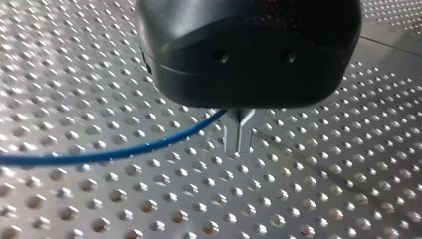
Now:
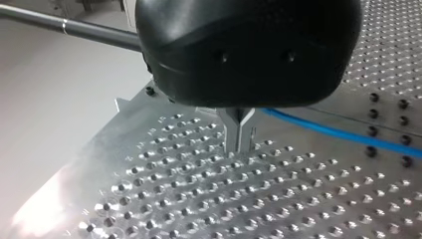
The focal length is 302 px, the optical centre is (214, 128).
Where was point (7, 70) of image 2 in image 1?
out of view
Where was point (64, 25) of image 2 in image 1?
out of view
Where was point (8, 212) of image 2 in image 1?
out of view
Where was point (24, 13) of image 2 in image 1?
out of view
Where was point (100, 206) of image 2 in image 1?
out of view
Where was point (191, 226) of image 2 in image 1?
out of view
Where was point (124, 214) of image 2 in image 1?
out of view
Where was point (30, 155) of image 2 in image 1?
out of view
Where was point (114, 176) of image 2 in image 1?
out of view
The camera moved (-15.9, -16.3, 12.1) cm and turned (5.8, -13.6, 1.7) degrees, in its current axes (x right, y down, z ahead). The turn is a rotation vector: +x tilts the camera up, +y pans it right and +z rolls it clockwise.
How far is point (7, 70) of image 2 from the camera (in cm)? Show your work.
Match in image 1: out of view, so can't triangulate
Estimated depth ~ 162.6 cm
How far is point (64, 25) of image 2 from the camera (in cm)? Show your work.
Match in image 1: out of view, so can't triangulate
Estimated depth ~ 54.6 cm
